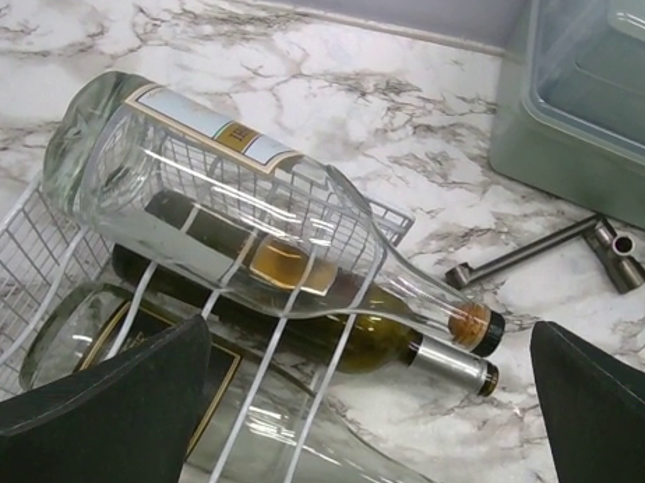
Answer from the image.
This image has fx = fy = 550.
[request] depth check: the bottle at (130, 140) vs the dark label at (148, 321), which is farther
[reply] It's the dark label.
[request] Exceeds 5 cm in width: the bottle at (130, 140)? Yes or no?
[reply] Yes
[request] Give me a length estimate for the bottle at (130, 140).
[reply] Maybe 25.5 cm.
